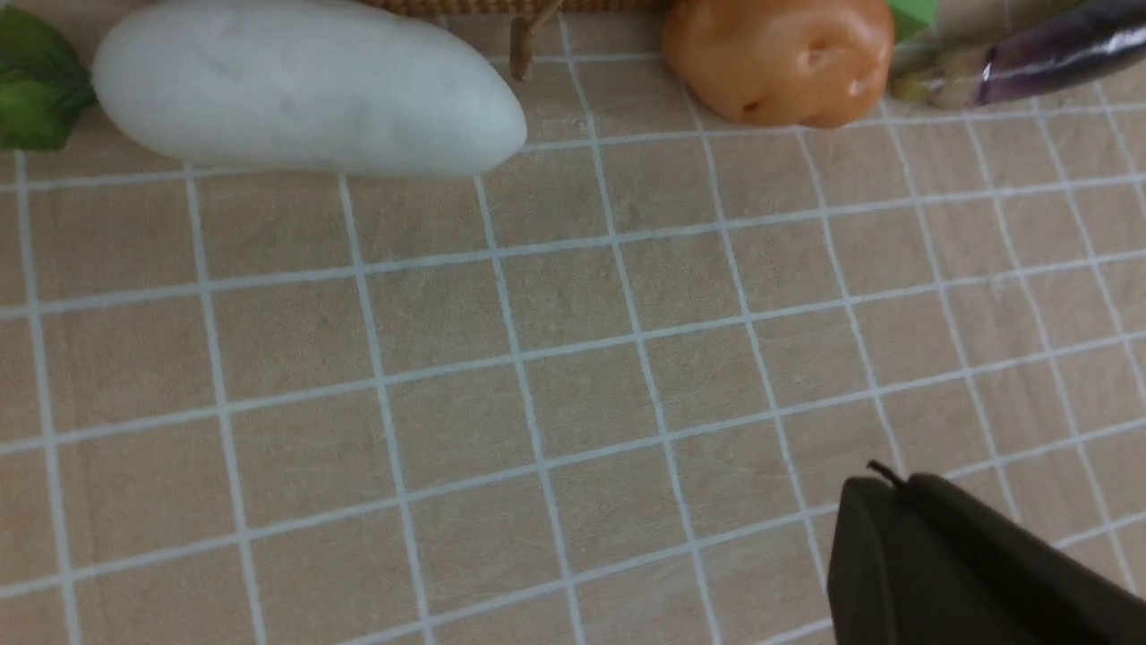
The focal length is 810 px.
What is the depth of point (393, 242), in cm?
28.5
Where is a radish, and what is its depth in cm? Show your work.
Location: (305, 90)
Endpoints: (91, 75), (515, 96)
Size in pixels = √((515 - 91)² + (96 - 75)²) = 425 px
Actual size ≈ 12.2 cm
Depth = focal length · actual size / size in pixels = 810 · 12.2 / 425 = 23.3 cm
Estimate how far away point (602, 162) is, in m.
0.319
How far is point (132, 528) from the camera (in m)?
0.238
